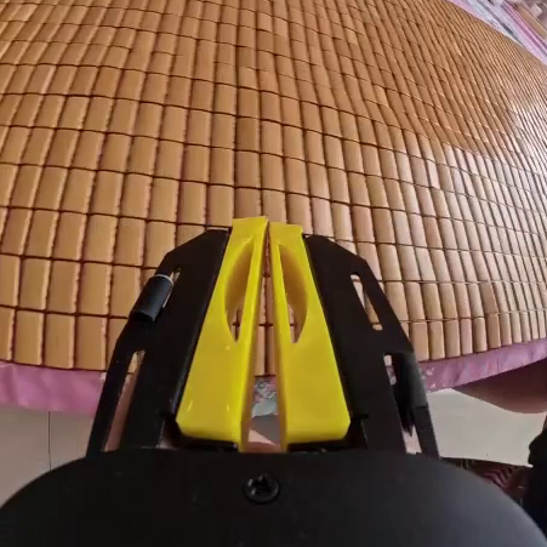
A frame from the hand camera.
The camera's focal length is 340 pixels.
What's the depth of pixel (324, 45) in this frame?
The camera sees pixel (324, 45) at a depth of 392 millimetres.
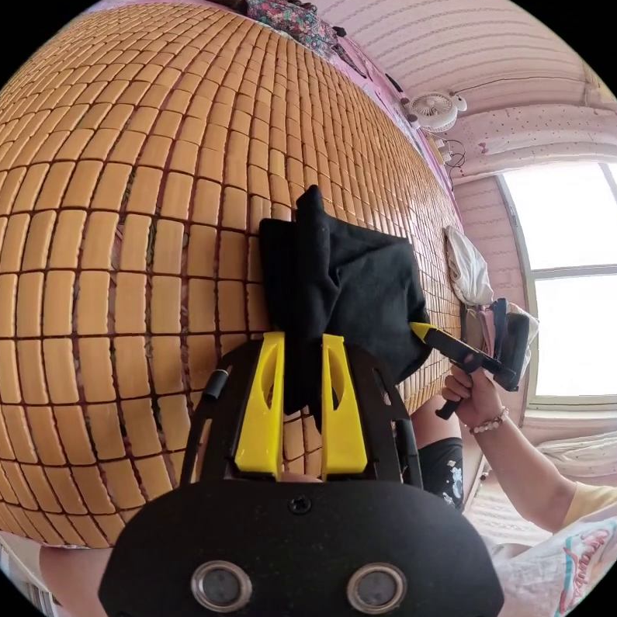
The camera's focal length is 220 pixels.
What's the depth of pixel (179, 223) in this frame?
The camera sees pixel (179, 223) at a depth of 133 millimetres.
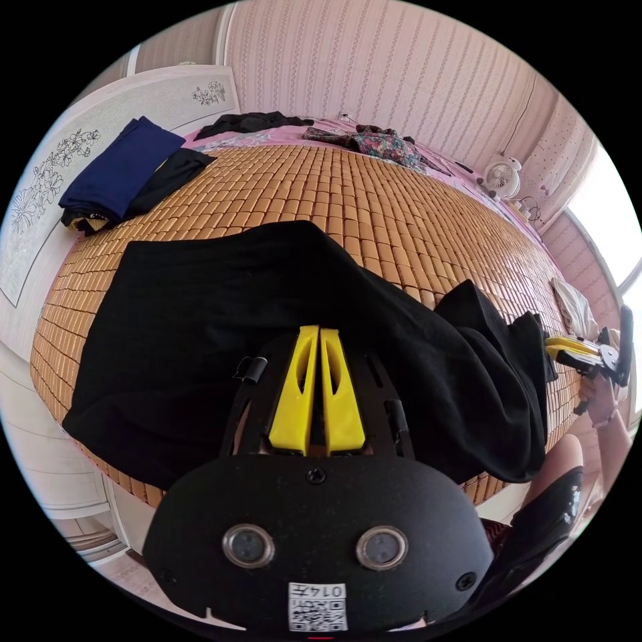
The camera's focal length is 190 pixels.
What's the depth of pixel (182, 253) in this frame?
The camera sees pixel (182, 253) at a depth of 192 millimetres.
